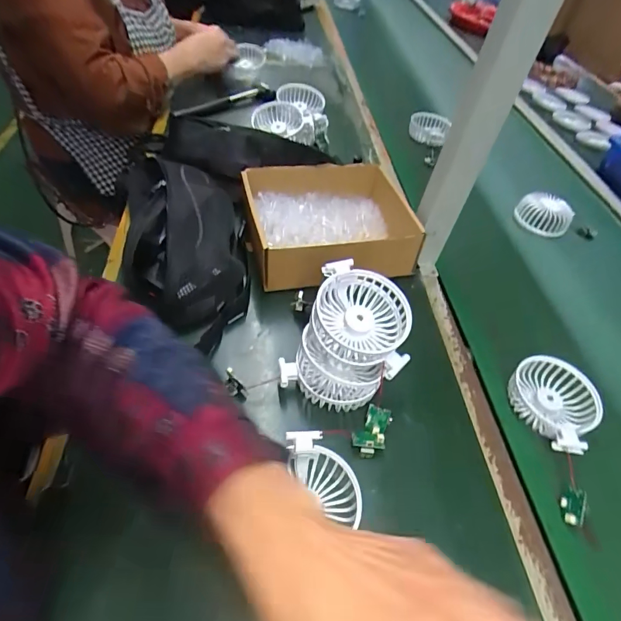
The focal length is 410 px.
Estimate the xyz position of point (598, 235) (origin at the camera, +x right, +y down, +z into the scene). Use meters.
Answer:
(0.479, -0.124, 0.687)

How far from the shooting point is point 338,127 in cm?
81.3

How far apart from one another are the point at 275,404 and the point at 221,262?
182 mm

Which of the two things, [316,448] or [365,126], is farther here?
[365,126]

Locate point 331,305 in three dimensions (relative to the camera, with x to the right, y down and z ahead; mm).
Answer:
(20, -5, 406)

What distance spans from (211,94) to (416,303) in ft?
2.179

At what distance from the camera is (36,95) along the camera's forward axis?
2.559 ft

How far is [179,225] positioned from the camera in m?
0.481

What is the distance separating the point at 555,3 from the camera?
344 millimetres

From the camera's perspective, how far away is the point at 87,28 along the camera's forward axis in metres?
0.664

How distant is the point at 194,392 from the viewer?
0.248 metres

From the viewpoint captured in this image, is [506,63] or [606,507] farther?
[606,507]

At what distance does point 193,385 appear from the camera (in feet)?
0.824

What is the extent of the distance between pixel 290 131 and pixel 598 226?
0.550 meters

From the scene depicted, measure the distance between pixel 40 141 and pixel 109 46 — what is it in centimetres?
28.9

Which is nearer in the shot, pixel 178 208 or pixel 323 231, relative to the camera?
pixel 178 208

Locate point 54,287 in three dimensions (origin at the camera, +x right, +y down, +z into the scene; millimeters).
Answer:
(-158, -14, 254)

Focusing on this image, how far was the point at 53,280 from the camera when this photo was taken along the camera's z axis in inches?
10.18

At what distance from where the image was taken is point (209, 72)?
2.731 feet

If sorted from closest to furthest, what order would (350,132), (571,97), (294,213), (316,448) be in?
1. (316,448)
2. (294,213)
3. (350,132)
4. (571,97)

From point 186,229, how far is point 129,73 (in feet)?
1.477

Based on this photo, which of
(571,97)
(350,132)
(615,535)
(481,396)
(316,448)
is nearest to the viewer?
(316,448)

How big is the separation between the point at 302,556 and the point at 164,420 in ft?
0.343
